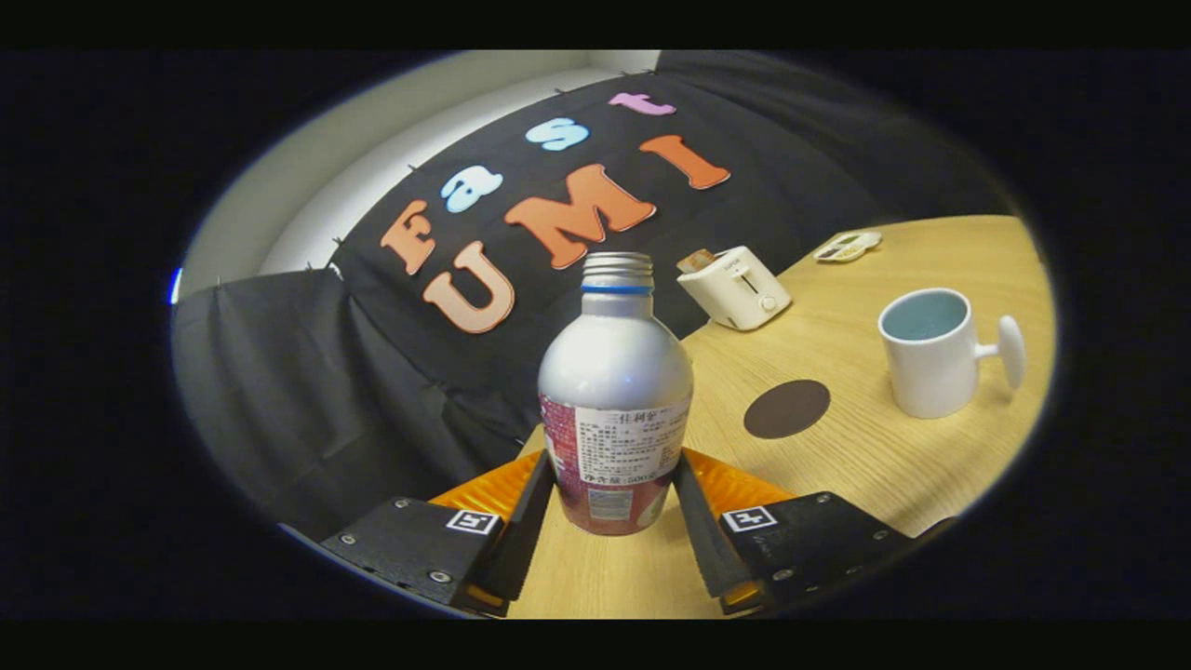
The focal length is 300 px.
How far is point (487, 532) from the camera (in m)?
0.06
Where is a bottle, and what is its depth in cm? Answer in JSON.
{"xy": [614, 375], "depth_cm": 9.7}
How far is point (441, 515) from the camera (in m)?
0.07
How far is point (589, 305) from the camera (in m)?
0.11
